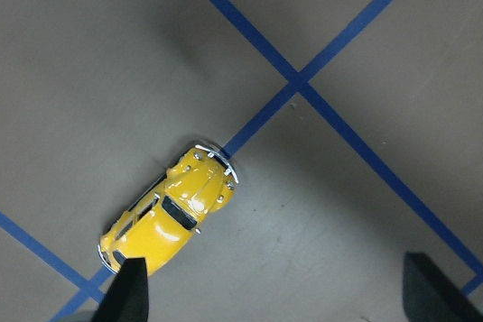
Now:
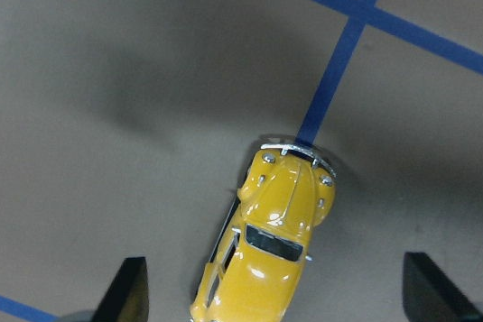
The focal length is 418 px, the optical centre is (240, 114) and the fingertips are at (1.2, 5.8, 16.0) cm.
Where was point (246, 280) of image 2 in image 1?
[150, 232]
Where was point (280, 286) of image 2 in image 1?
[171, 243]
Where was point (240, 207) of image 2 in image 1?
[165, 181]
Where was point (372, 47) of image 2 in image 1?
[296, 108]
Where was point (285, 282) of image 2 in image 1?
[175, 242]
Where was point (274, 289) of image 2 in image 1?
[165, 244]
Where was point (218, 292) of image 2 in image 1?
[127, 233]
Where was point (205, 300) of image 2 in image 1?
[115, 235]
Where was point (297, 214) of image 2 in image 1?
[202, 200]
